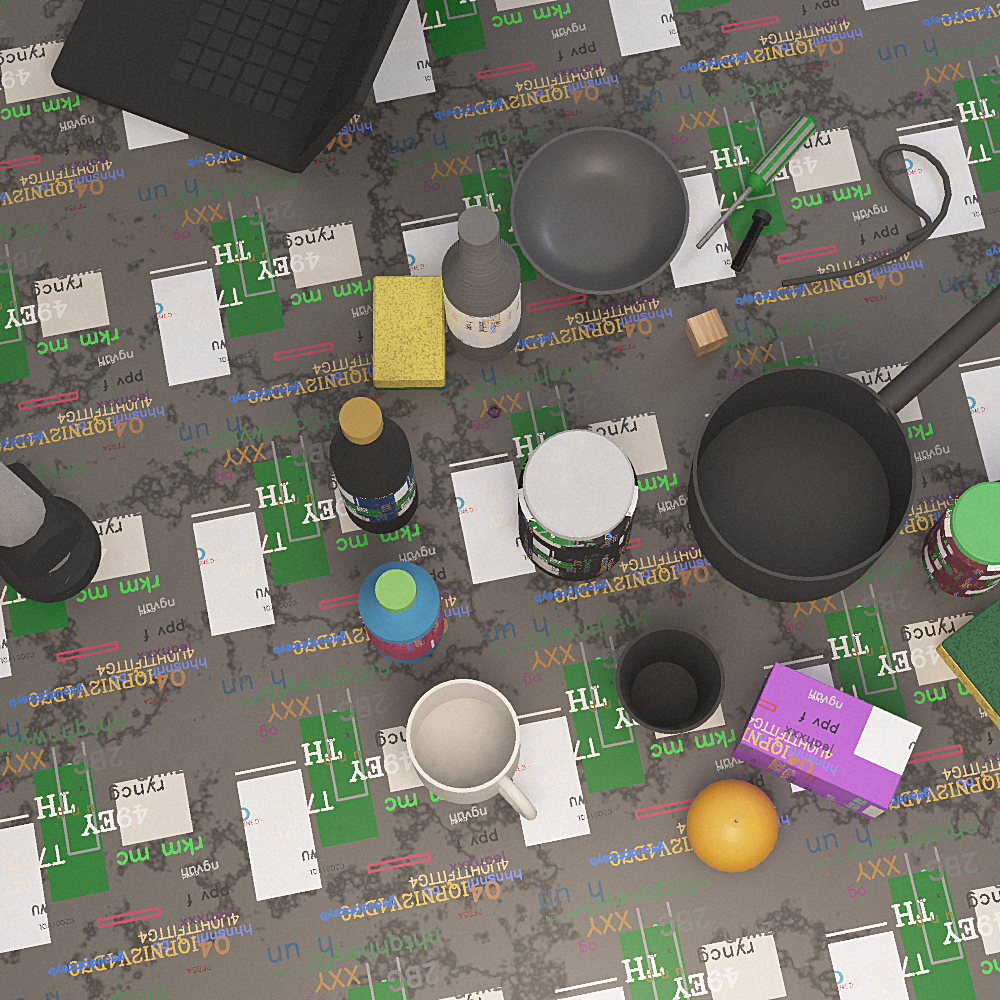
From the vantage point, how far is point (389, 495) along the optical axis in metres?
1.658

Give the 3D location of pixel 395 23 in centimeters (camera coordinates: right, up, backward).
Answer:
(-7.8, 35.7, -165.2)

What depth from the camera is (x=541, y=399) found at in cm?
179.3

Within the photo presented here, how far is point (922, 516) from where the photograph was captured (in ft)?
5.794

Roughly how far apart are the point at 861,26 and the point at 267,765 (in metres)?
0.794

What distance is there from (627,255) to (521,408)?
15.7 centimetres

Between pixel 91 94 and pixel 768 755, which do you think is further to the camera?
pixel 91 94

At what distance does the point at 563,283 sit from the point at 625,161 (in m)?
0.127

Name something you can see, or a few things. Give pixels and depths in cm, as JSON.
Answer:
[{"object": "pot", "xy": [812, 471], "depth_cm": 177.2}, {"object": "bottle", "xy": [373, 468], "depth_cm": 161.0}]

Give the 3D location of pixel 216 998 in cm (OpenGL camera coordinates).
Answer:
(-21.6, -37.9, -168.0)

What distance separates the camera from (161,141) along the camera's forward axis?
185.2 centimetres

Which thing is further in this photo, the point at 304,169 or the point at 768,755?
the point at 304,169

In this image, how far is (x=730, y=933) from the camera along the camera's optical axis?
5.537ft

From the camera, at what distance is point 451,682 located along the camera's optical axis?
1.659 meters

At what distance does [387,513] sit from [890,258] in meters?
0.471

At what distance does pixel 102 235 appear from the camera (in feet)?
6.011

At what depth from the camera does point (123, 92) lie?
1850 millimetres
